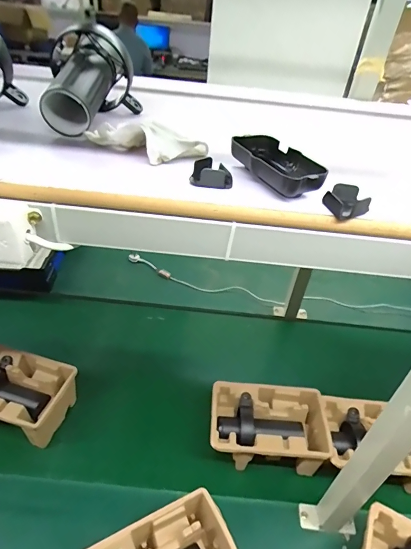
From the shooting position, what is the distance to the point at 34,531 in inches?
24.28

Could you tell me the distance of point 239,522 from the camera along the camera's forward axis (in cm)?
68.7

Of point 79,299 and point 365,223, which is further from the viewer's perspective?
point 79,299

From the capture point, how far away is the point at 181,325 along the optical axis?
1082 mm

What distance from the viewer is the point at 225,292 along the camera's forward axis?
114.3cm

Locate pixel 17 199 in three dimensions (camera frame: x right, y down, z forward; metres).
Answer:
(-0.163, -0.065, 0.315)

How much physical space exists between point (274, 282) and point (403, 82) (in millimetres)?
933

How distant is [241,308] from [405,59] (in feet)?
3.669

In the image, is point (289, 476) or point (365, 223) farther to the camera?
point (289, 476)

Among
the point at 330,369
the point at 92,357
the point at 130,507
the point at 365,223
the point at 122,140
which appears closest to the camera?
the point at 365,223

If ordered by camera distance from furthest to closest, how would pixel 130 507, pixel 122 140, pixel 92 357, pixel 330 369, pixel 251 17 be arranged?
pixel 251 17 → pixel 330 369 → pixel 92 357 → pixel 130 507 → pixel 122 140

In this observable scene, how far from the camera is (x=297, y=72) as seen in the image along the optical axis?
172.1 cm

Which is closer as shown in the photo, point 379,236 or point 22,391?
point 379,236

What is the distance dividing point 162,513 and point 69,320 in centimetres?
59.9

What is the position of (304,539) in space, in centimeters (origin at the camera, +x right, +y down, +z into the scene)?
(18.2, 48.6, 66.7)

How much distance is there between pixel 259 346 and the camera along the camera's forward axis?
3.795 ft

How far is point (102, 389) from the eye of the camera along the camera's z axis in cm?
82.2

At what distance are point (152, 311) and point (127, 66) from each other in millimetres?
703

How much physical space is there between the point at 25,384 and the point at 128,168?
53.4cm

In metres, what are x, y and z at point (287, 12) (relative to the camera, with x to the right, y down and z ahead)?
(0.345, -1.107, 1.537)

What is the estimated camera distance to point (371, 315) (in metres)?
1.088

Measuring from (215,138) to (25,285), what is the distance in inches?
28.58

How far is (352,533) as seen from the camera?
2.152 feet
